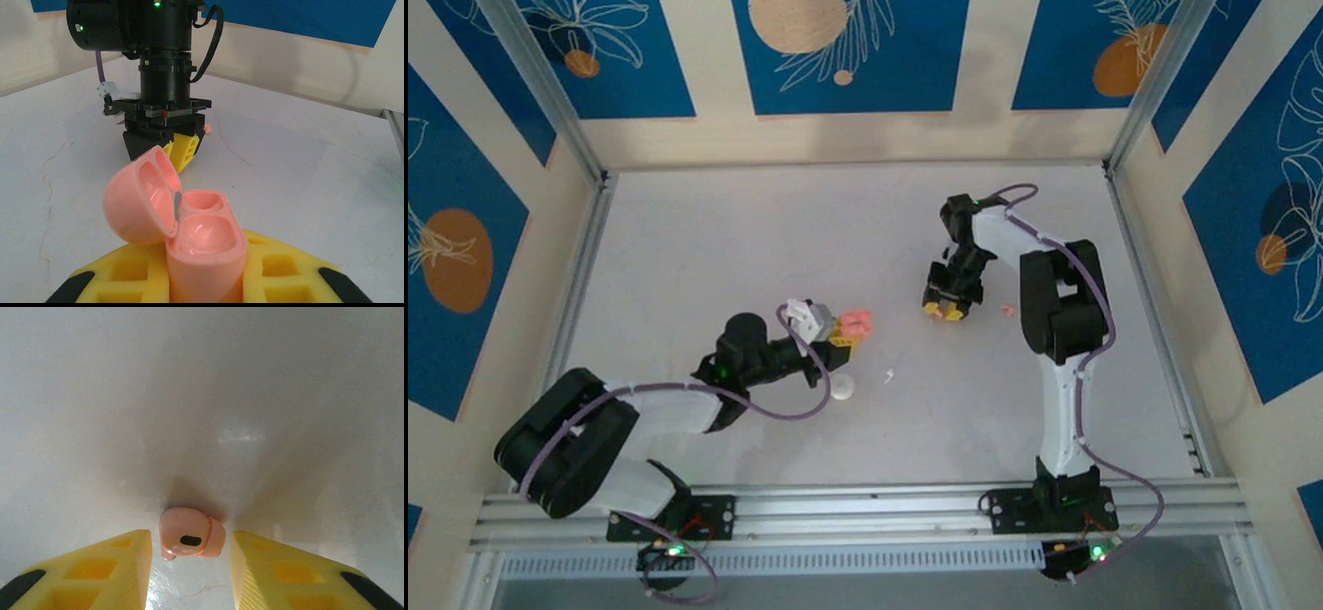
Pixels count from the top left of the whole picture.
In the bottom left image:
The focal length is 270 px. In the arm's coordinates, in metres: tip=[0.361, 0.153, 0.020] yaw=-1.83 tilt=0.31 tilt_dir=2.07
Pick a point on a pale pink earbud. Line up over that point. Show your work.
Pale pink earbud: pixel (189, 531)
Going straight down, the gripper lands at: (191, 542)
Error right in the picture: about 0.000 m
Error up in the picture: about 0.013 m
Picture right, in the arm's axes = (cos(yaw), sin(yaw)) = (cos(-1.83), sin(-1.83)) = (-0.256, -0.967)
Picture up, in the arm's axes = (-sin(yaw), cos(yaw)) = (0.967, -0.256)
Move = error right * picture right + error up * picture up = 0.000 * (-0.256, -0.967) + 0.013 * (0.967, -0.256) = (0.013, -0.003) m
Goal = tip + move = (0.361, 0.153) + (0.013, -0.003) = (0.374, 0.150) m
Length of the move = sqrt(0.013^2 + (-0.003)^2) = 0.013 m
Lined up already (within 0.02 m)? 0.013 < 0.02, so yes
